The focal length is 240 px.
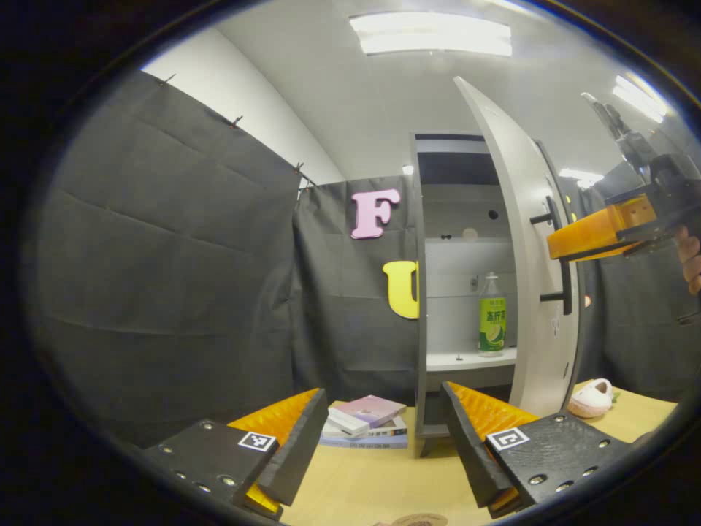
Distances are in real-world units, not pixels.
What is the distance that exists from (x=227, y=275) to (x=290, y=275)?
38.2 centimetres

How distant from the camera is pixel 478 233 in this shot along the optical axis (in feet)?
2.290

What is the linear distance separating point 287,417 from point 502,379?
762 millimetres

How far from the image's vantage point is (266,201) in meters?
1.102

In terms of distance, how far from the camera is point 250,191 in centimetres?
100.3

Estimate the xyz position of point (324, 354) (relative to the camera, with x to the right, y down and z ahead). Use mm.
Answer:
(-131, 485, 1015)

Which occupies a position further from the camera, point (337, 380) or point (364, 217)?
point (364, 217)

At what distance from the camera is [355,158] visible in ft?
9.427

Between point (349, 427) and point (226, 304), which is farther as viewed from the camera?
point (226, 304)

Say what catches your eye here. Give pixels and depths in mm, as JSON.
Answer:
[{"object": "bottle", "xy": [493, 313], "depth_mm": 422}]

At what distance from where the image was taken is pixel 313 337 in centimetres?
105.0

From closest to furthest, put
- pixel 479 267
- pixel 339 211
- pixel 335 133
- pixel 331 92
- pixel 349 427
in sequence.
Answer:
1. pixel 349 427
2. pixel 479 267
3. pixel 339 211
4. pixel 331 92
5. pixel 335 133

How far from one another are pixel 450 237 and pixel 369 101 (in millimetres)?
2061

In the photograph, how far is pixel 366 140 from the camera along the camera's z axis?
246.8cm

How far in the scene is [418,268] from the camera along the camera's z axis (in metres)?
0.445

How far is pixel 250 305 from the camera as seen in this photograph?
92.0cm

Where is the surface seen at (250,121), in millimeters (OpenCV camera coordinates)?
(-796, -1197, 1336)

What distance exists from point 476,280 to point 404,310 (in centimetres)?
41.5
